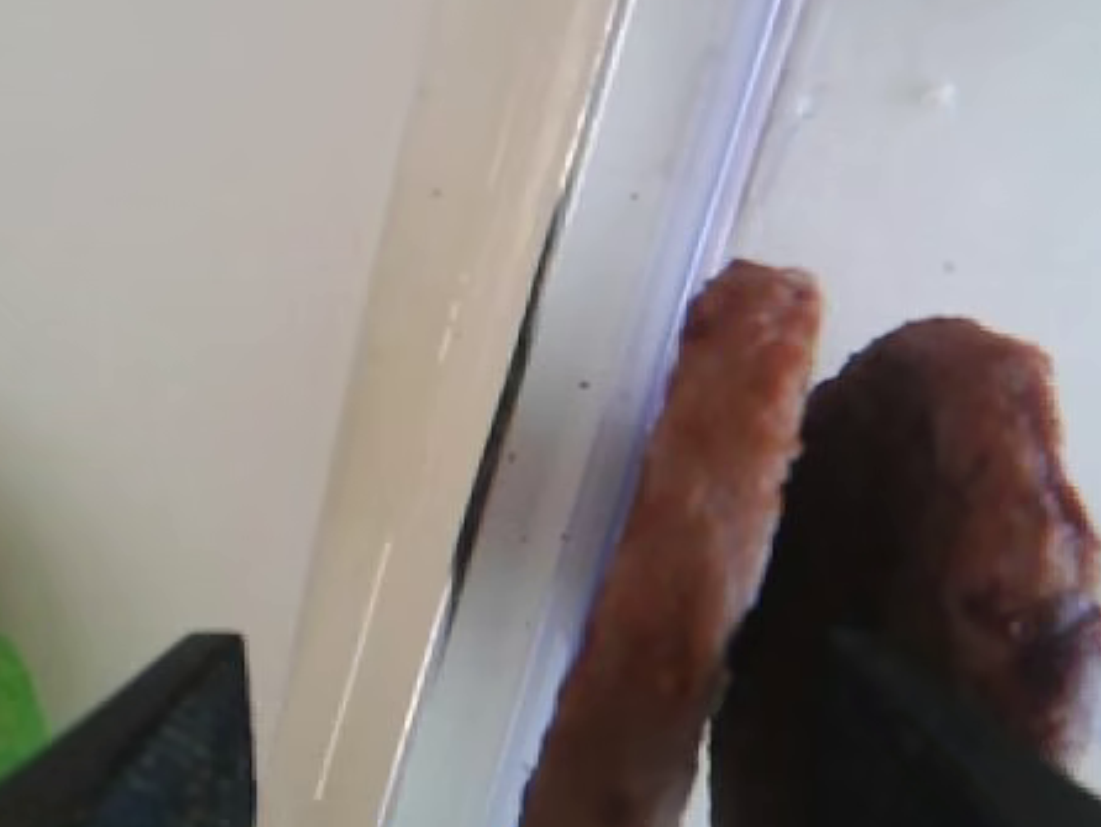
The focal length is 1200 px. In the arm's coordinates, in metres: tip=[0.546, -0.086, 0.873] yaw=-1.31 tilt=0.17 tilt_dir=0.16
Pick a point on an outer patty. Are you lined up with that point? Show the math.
Outer patty: pixel (620, 749)
Going straight down, the gripper lands at: (528, 711)
Offset right in the picture ≈ 0.009 m
Offset up in the picture ≈ 0.000 m
Picture right, in the arm's axes = (cos(yaw), sin(yaw)) = (cos(-1.31), sin(-1.31)) = (0.258, -0.966)
Picture up, in the arm's axes = (-sin(yaw), cos(yaw)) = (0.966, 0.258)
Move = offset right × picture right + offset up × picture up = 0.009 × (0.258, -0.966) + 0.000 × (0.966, 0.258) = (0.002, -0.009) m
Goal = tip + move = (0.546, -0.086) + (0.002, -0.009) = (0.548, -0.095) m
Distance to move = √(0.002² + (-0.009)²) = 0.009 m
Lined up (within 0.02 m)? 0.009 < 0.02, so yes
